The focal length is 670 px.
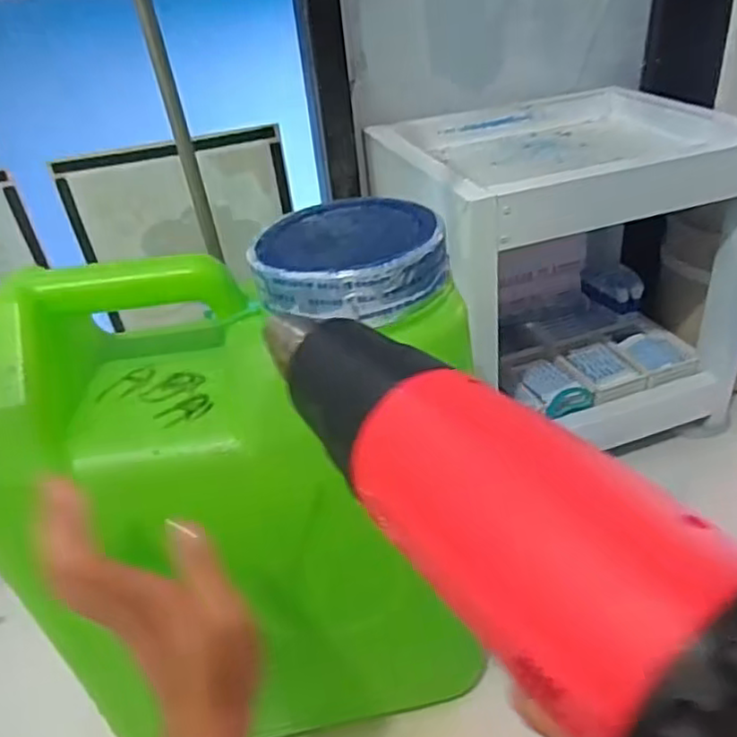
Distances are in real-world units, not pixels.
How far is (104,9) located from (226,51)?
11.2 cm

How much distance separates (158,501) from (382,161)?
1.708 feet

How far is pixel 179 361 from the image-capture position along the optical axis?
447 millimetres

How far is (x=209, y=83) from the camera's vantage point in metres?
0.73

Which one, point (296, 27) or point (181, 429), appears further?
point (296, 27)

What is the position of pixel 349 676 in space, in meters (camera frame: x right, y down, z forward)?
(-0.015, 0.256, 0.525)

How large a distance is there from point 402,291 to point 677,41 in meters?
0.74

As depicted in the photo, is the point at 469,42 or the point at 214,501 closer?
the point at 214,501

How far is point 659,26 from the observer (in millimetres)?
887

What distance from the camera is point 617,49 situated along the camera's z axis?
0.90 metres

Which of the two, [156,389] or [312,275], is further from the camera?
[156,389]

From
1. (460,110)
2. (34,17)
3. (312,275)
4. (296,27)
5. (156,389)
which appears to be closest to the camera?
(312,275)

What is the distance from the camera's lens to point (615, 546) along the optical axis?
0.583 feet

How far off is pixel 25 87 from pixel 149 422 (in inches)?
18.24

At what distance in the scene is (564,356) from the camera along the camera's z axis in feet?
2.80

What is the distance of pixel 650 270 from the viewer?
37.11 inches

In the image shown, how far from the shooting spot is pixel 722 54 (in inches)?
34.81

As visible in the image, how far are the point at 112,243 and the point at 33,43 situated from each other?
0.19m

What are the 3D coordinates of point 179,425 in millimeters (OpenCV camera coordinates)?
(-110, 36, 400)

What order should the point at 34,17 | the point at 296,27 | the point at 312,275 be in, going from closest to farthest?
the point at 312,275 → the point at 34,17 → the point at 296,27

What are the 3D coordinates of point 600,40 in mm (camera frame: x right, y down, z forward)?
(299, -412, 888)

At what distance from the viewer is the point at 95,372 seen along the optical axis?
0.44 m

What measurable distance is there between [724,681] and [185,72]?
723mm
